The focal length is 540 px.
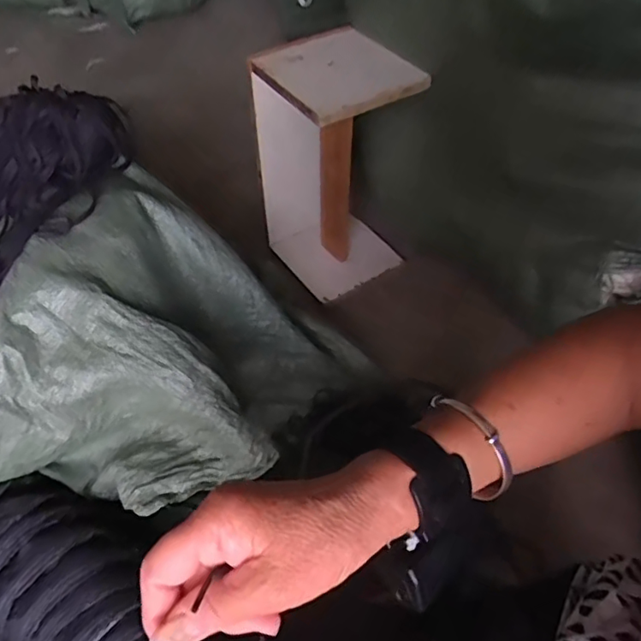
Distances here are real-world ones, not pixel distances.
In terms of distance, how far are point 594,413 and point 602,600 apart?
127mm

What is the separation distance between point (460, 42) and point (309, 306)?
1.695ft

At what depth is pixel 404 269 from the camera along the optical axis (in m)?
1.12

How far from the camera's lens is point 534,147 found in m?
0.80

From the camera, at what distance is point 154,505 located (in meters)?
0.66

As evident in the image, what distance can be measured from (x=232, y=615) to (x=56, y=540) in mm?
475

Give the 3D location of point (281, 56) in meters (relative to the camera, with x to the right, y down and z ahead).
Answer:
(-0.063, -0.421, 0.858)

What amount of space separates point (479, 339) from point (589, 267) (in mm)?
217

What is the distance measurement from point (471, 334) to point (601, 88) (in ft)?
1.48

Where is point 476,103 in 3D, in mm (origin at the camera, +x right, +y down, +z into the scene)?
(241, -337, 827)

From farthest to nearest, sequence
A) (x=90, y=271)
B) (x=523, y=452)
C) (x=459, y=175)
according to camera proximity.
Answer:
(x=459, y=175), (x=90, y=271), (x=523, y=452)

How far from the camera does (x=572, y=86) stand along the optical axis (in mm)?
677

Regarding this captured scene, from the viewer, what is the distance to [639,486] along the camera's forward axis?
782 millimetres

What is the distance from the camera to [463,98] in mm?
839

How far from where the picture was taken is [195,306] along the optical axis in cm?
81.1

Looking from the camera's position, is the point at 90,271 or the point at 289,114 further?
the point at 289,114

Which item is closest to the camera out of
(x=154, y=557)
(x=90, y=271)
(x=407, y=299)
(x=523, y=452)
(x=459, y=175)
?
(x=154, y=557)

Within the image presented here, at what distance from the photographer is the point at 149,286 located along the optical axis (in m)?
0.69

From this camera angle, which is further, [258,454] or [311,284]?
[311,284]

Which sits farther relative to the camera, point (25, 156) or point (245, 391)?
point (245, 391)

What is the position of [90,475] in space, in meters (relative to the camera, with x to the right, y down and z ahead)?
(-0.311, 0.209, 0.736)

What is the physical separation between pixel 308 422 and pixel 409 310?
324 millimetres

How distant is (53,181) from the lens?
2.270 feet
